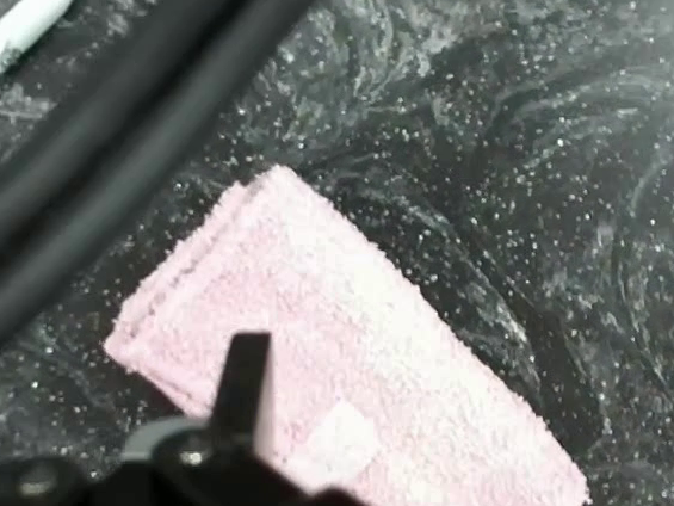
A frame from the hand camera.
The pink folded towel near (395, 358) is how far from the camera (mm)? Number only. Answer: 268
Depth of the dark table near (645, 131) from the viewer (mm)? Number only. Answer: 288
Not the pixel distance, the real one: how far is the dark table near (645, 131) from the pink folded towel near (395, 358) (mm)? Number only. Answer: 112
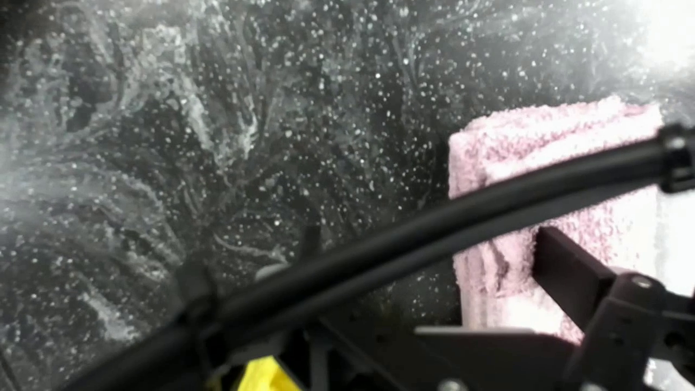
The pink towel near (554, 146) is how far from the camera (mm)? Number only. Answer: 133
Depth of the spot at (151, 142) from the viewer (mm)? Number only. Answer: 174
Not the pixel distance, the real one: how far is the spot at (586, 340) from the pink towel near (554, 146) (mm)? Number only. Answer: 71
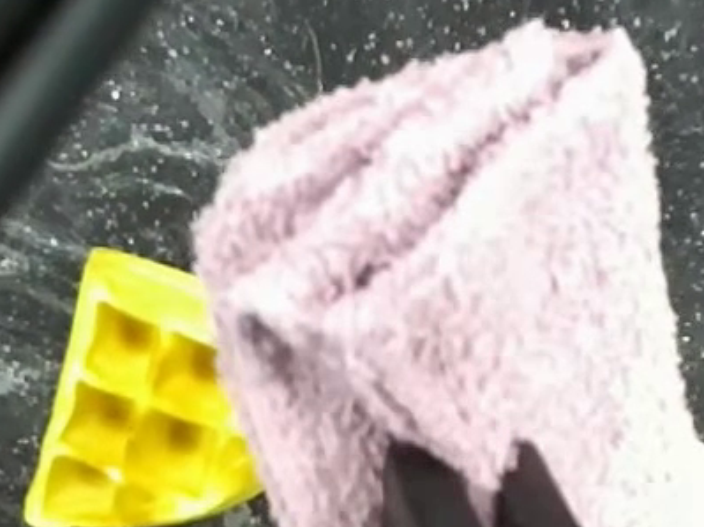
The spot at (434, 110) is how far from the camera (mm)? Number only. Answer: 175
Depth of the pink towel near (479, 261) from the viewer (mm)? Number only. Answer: 159
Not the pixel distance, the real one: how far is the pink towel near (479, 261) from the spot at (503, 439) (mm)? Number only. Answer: 22
